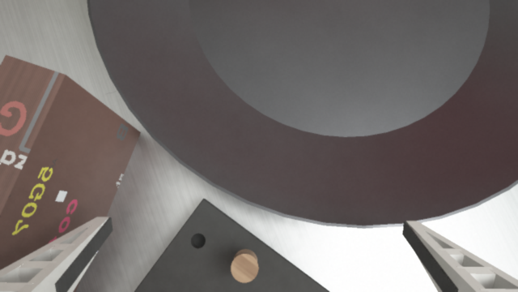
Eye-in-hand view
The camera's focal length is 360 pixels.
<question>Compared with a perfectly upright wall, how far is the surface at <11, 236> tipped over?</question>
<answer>0 deg.</answer>
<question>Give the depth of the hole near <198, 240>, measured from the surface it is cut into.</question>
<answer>0.008 m.</answer>
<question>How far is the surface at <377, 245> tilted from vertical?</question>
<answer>90 deg.</answer>
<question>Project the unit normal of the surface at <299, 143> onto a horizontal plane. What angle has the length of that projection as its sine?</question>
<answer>27 deg.</answer>
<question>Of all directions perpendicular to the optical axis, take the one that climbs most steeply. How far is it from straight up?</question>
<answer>79 deg.</answer>
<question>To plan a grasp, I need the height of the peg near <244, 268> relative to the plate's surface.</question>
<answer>0.022 m.</answer>
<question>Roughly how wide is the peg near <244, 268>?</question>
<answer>0.011 m.</answer>
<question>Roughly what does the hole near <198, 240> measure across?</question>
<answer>0.007 m.</answer>
